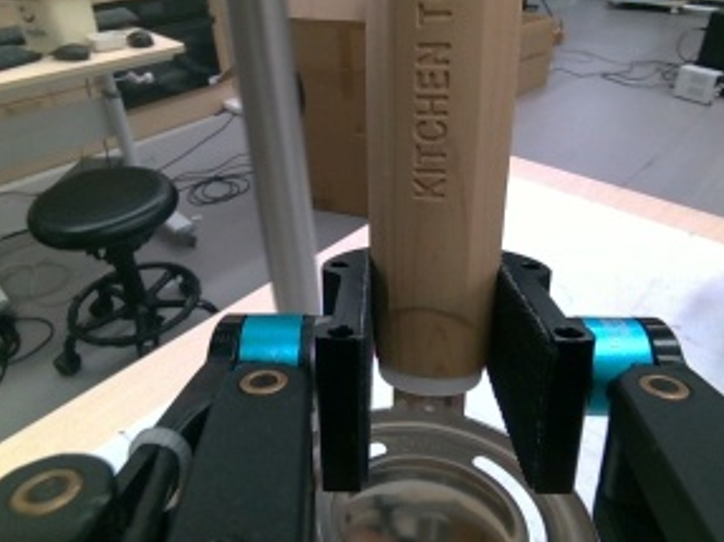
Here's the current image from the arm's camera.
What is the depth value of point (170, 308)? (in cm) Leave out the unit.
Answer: 155.9
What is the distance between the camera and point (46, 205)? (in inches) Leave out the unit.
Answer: 47.7
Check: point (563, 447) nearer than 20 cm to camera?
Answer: yes
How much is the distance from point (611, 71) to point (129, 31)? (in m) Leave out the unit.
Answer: 2.898
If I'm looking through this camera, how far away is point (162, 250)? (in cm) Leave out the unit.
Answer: 189.2
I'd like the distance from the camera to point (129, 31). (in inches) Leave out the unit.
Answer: 64.9
